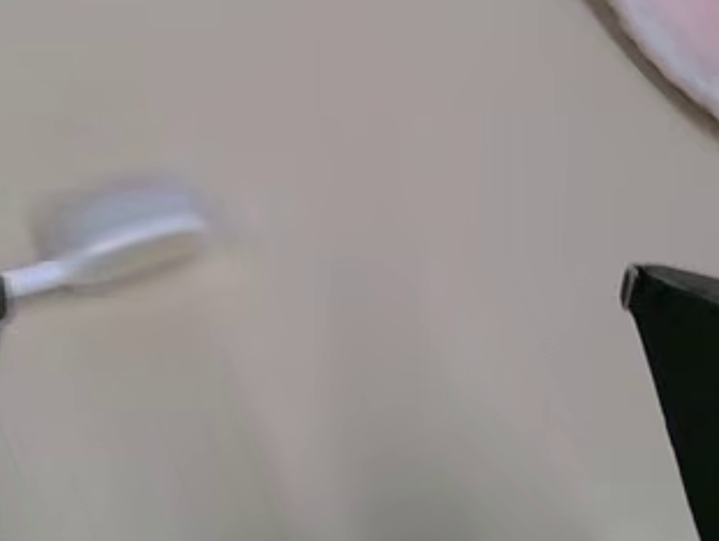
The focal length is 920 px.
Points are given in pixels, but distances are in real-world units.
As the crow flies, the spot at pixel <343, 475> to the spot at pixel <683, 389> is 10.0 centimeters.
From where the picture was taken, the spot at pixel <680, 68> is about 28.0 centimeters away.
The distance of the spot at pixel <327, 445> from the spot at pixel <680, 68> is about 16.9 centimeters.
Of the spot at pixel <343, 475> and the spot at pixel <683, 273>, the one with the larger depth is the spot at pixel <343, 475>.
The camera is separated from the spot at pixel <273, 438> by 18.5 centimeters.
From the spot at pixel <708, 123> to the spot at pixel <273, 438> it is 17.0 centimeters.
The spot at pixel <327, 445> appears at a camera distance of 18.6 centimeters.
